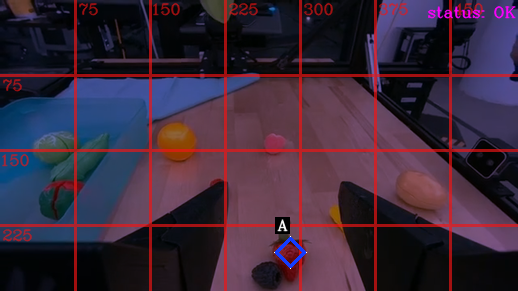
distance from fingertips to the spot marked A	15 centimeters.
